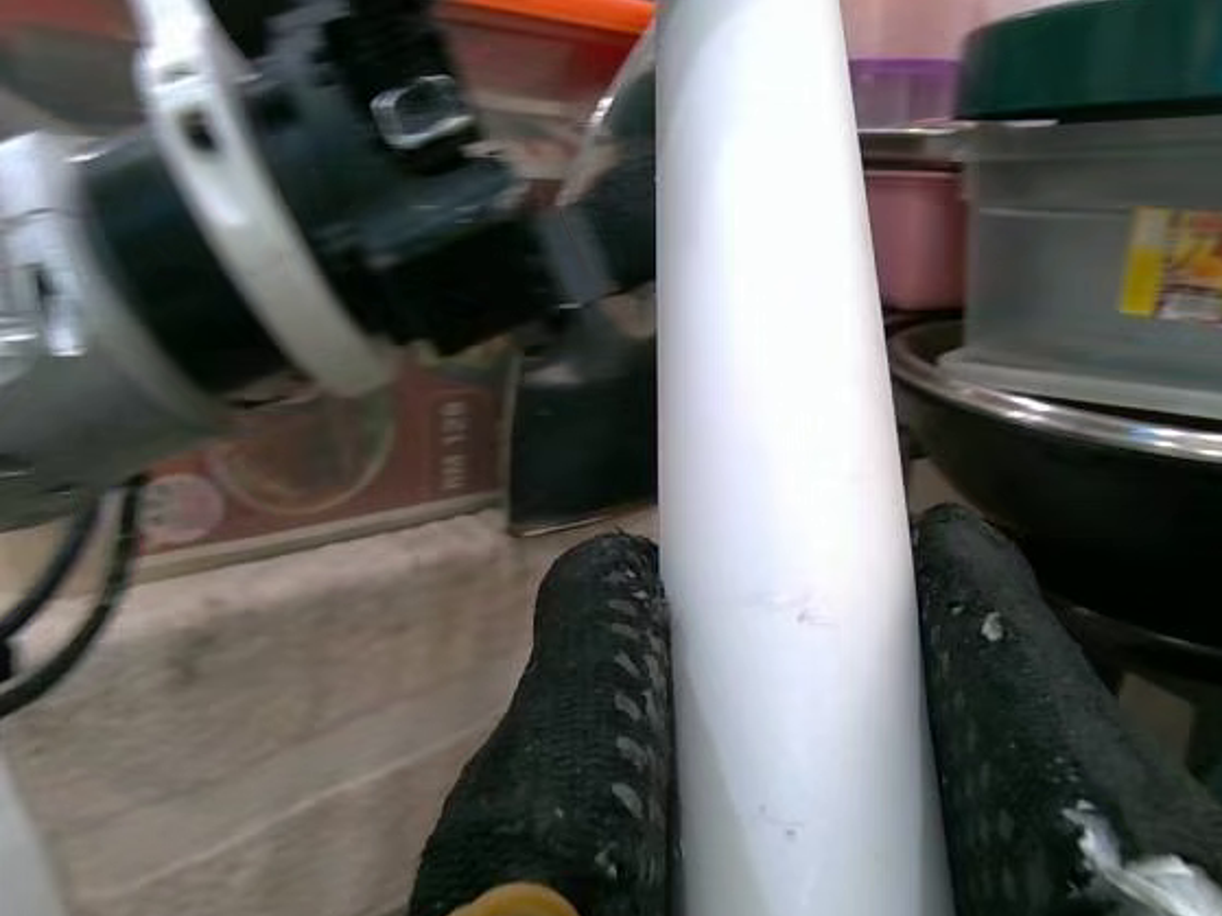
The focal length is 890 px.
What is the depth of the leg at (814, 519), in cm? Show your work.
True size ≈ 2.4 cm
Edges: (661, 524), (906, 517)
Apparent size = sqrt((906 - 661)^2 + (524 - 517)^2) = 245 px
Depth = focal length * true size / apparent size = 890 * 2.4 / 245 = 8.7 cm
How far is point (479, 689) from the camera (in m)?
0.512
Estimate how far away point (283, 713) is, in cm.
43.8
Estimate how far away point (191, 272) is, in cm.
13.0
